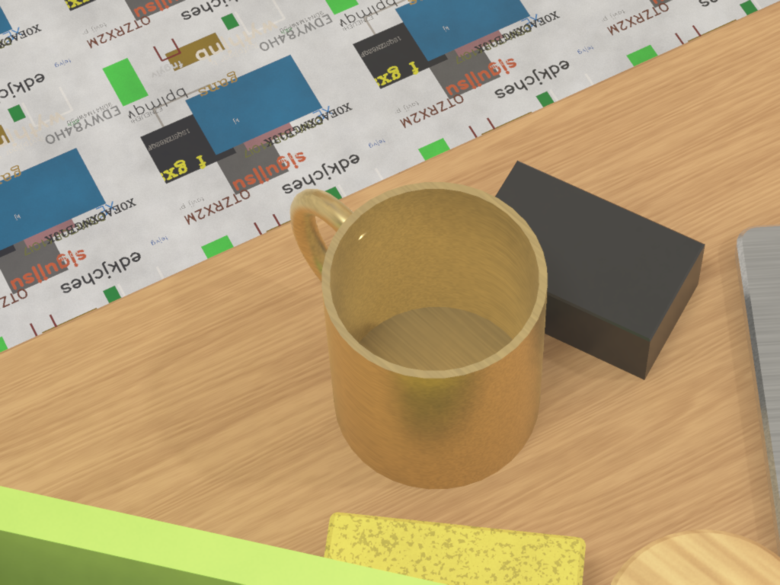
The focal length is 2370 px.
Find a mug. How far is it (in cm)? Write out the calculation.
Pixel: (429, 314)
Edges: (328, 341), (544, 329)
Size in the image = sqrt((544 - 328)**2 + (341 - 329)**2) = 216 px
True size ~ 7.8 cm
Depth = focal length * true size / size in the image = 2370 * 7.8 / 216 = 85.6 cm
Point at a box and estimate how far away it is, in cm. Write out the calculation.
Pixel: (605, 270)
Edges: (552, 336), (613, 203)
Size in the image = sqrt((613 - 552)**2 + (336 - 203)**2) = 146 px
True size ~ 5.8 cm
Depth = focal length * true size / size in the image = 2370 * 5.8 / 146 = 94.2 cm
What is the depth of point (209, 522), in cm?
91.2
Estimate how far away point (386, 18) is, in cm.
179.1
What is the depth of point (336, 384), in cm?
89.5
